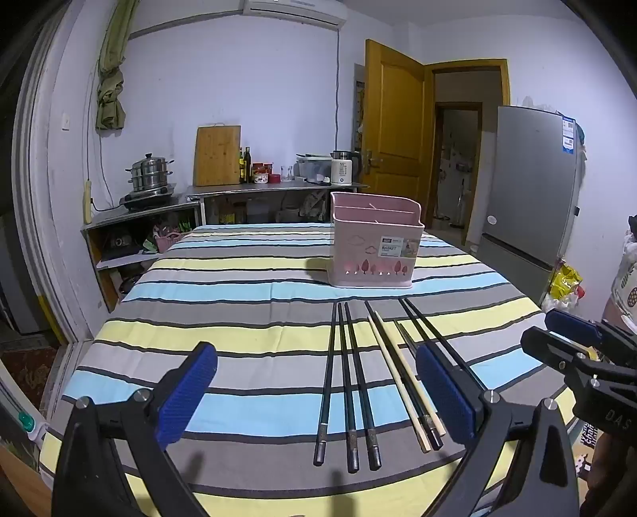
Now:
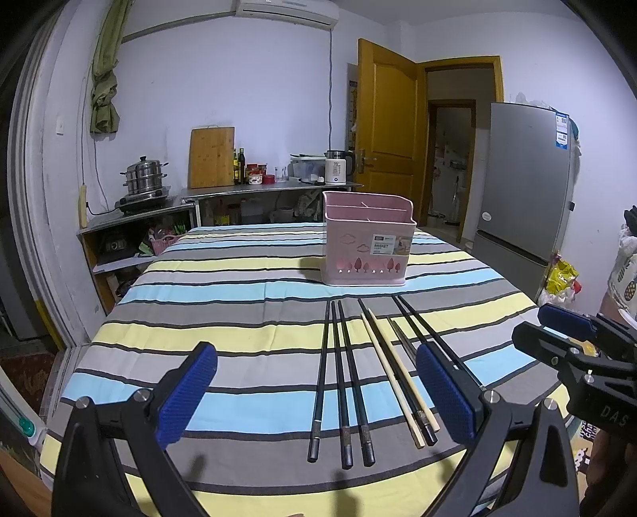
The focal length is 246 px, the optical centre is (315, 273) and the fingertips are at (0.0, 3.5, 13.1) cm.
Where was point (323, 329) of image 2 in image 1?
[330, 331]
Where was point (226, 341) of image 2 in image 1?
[232, 341]
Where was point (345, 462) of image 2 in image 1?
[351, 466]
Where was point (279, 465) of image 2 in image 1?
[284, 468]
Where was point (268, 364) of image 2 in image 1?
[274, 366]
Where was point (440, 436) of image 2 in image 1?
[445, 440]
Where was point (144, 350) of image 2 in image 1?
[148, 349]
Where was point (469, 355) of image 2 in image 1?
[475, 360]
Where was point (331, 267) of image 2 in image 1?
[338, 269]
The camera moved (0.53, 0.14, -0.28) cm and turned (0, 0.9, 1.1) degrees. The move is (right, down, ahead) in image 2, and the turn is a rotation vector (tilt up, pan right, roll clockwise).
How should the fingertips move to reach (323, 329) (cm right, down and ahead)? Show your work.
Same point in image 1: (330, 331)
Lens distortion: small
Corrected for the turn = (330, 331) rotated by (0, -0.9, -1.1) degrees = (327, 331)
Disparity in x = 327 − 323 = 4 px, too small to triangulate
Depth by eye ≈ 29.9 cm
Right of the camera ≈ 1.1 cm
Down from the camera ≈ 7.0 cm
Offset = (right, down, depth) − fingertips = (1.1, 7.0, 29.9) − (0.0, 3.5, 13.1) = (1.1, 3.5, 16.8) cm
Would the fingertips close on that exact spot? no
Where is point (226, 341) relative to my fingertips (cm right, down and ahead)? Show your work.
Same point in image 1: (232, 341)
Lens distortion: small
Corrected for the turn = (232, 341) rotated by (0, -0.9, -1.1) degrees = (229, 343)
Disparity in x = 229 − 226 = 3 px, too small to triangulate
Depth by eye ≈ 27.1 cm
Right of the camera ≈ -10.5 cm
Down from the camera ≈ 8.1 cm
Offset = (right, down, depth) − fingertips = (-10.5, 8.1, 27.1) − (0.0, 3.5, 13.1) = (-10.5, 4.6, 14.0) cm
Would the fingertips close on that exact spot? no
